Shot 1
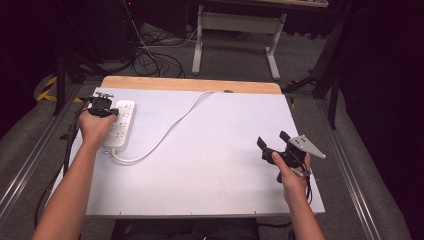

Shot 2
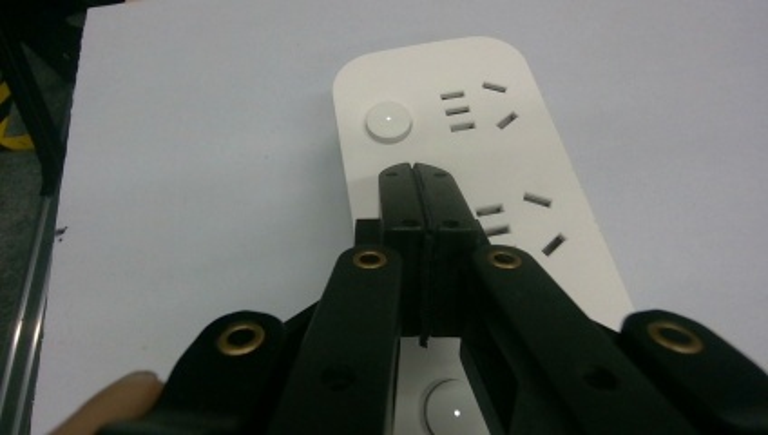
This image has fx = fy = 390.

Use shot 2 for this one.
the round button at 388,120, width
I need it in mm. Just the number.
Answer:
14
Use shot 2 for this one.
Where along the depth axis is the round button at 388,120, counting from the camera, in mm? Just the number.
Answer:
124
